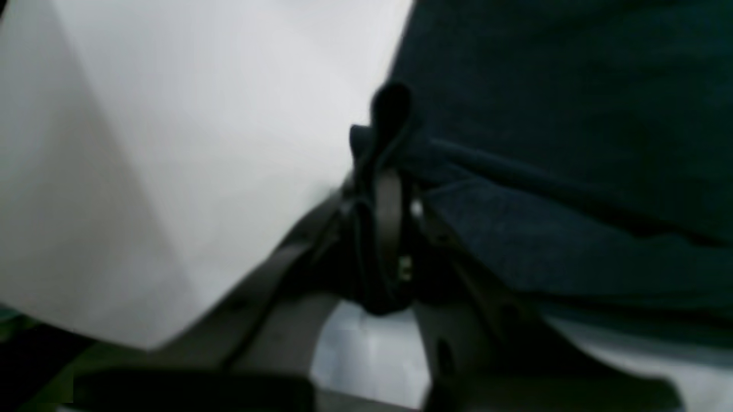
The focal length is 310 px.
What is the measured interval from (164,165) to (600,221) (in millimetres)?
229

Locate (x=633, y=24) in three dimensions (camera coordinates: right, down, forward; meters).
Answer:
(0.135, -0.096, 0.159)

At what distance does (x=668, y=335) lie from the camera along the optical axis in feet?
0.509

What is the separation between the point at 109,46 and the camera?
0.520 ft

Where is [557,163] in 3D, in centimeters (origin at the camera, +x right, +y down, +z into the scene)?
(9.5, -2.3, 16.0)

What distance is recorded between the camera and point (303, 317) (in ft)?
0.256

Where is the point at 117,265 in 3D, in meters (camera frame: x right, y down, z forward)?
(-0.136, 0.030, 0.164)

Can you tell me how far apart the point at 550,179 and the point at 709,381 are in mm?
138

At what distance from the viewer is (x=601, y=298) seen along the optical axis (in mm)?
152

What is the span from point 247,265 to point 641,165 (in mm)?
213

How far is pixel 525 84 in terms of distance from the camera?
0.521ft

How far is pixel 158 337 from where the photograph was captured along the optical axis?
0.167m

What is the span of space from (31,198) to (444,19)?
0.236 meters

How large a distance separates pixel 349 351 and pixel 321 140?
115 mm

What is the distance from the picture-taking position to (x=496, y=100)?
6.23 inches

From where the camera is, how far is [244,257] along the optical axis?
0.165 meters

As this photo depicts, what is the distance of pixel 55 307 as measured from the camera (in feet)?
0.541

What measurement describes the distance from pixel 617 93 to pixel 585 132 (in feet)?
0.083
